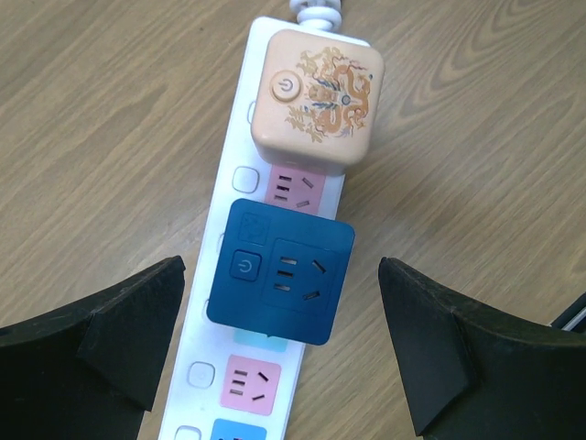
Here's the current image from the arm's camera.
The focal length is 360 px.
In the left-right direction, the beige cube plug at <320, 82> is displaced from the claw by 18mm to the right.
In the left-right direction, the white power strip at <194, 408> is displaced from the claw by 58mm to the left.
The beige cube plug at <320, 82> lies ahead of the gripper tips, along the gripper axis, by 72mm.
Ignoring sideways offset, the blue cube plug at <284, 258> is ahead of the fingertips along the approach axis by 11mm.
